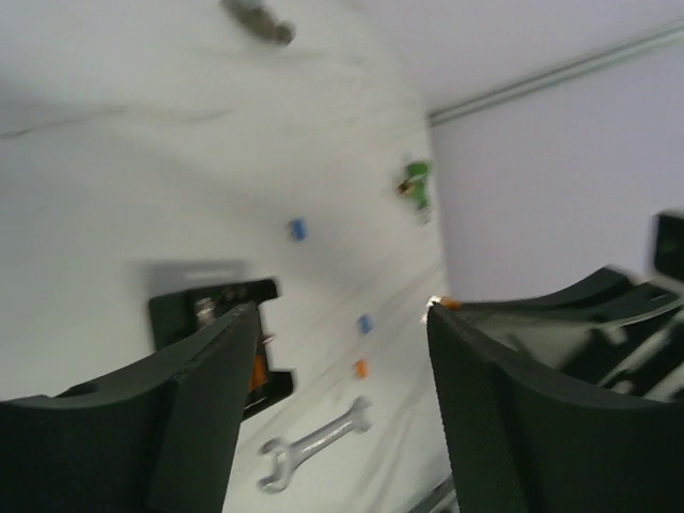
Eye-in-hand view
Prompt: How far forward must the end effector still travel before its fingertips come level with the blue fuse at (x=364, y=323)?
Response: 16.7 cm

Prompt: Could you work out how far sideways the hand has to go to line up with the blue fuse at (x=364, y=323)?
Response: Right 3.2 cm

